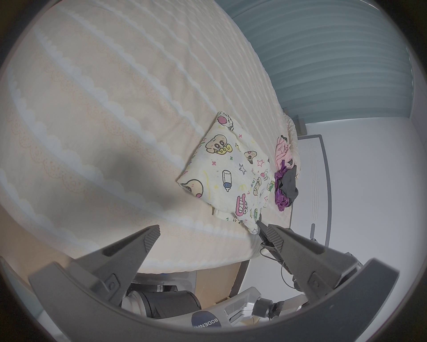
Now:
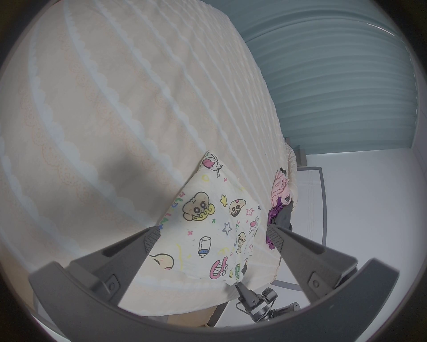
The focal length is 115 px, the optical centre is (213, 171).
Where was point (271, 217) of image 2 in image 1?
[277, 178]
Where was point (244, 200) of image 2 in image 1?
[255, 151]
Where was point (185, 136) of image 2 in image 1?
[200, 99]
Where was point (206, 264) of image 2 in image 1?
[231, 198]
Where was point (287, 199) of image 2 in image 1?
[290, 163]
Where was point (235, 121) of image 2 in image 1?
[235, 89]
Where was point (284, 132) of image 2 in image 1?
[281, 103]
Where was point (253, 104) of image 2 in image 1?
[249, 75]
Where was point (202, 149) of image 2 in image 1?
[214, 110]
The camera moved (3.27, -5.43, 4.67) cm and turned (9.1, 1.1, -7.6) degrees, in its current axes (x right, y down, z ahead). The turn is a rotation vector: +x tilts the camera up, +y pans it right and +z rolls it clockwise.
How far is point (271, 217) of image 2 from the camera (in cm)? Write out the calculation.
In image 1: (277, 178)
Lens distortion: too large to triangulate
Depth by eye: about 52.0 cm
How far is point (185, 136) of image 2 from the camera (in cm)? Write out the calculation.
In image 1: (200, 99)
Lens distortion: too large to triangulate
Depth by eye: about 18.3 cm
